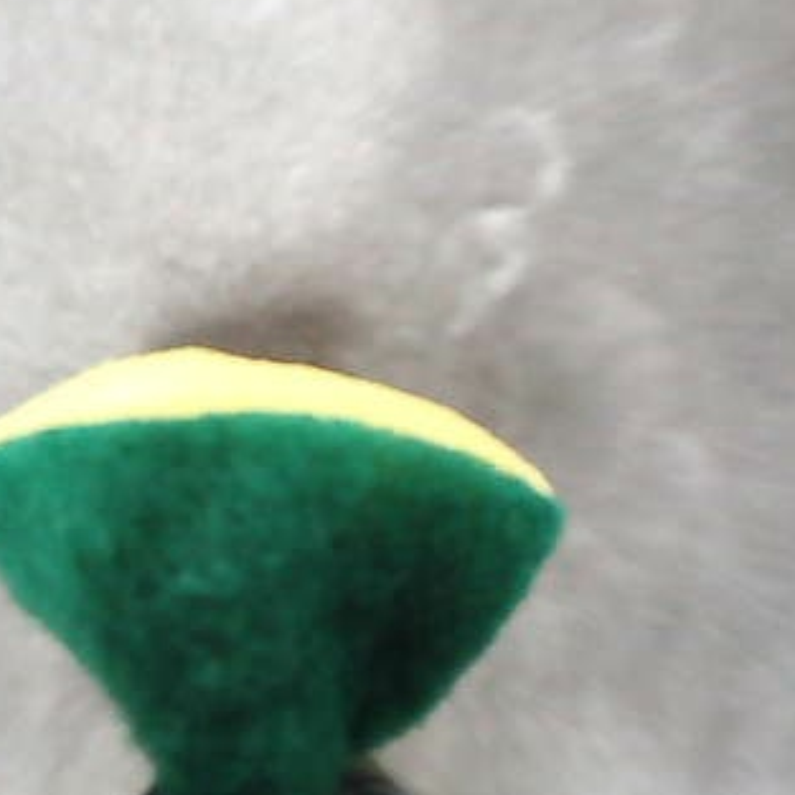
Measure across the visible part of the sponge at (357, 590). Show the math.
Physical size ≈ 4.8 cm
Edge pixels: (126, 722), (547, 482)
Size in the image = √((547 − 126)² + (722 − 482)²) = 485 px
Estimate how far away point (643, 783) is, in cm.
14.9
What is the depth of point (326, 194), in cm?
14.3
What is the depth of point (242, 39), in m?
0.142
